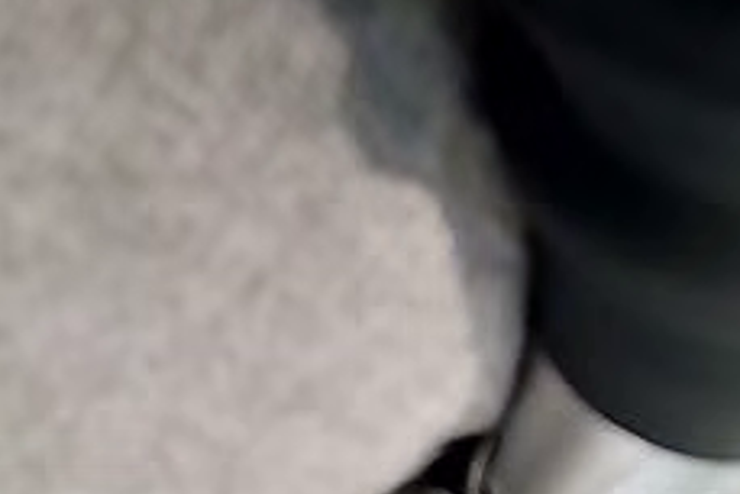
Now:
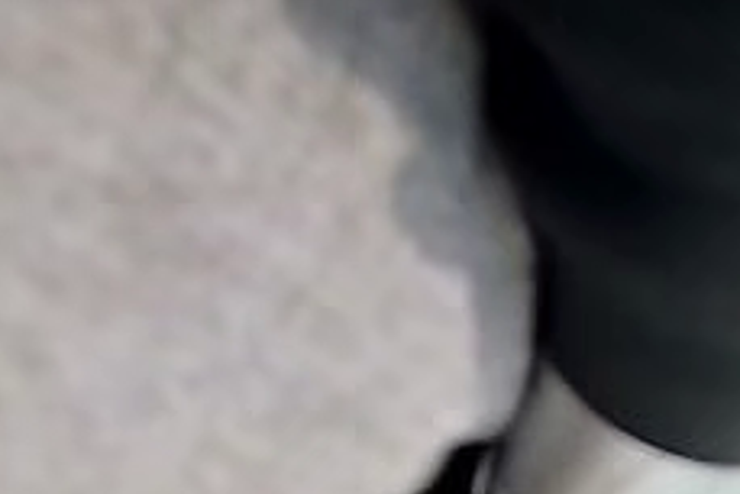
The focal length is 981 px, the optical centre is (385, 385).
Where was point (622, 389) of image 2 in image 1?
on the gripper
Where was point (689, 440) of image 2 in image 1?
on the gripper
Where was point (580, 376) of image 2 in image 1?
on the gripper
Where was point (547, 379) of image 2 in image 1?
on the gripper
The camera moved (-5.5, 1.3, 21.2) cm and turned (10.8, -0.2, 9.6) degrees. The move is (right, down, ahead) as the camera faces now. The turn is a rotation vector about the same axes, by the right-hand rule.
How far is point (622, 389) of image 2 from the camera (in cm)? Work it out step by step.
In image 1: it moves with the camera, so can't triangulate
Estimated depth ≈ 7.4 cm
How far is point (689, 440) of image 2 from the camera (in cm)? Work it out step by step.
In image 1: it moves with the camera, so can't triangulate
Estimated depth ≈ 7.6 cm
